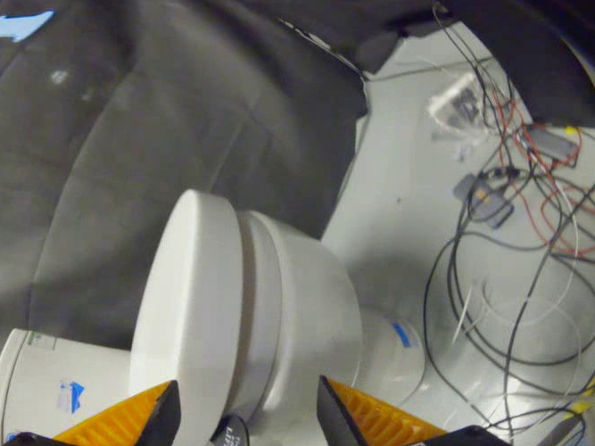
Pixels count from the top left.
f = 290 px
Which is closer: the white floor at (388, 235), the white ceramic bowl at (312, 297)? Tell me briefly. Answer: The white ceramic bowl is in front.
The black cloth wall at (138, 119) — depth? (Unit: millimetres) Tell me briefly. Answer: 601 millimeters.
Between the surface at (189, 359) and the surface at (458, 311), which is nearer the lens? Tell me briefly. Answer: Going with the surface at (189, 359).
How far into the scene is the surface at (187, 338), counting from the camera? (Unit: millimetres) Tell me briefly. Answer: Its depth is about 135 millimeters.
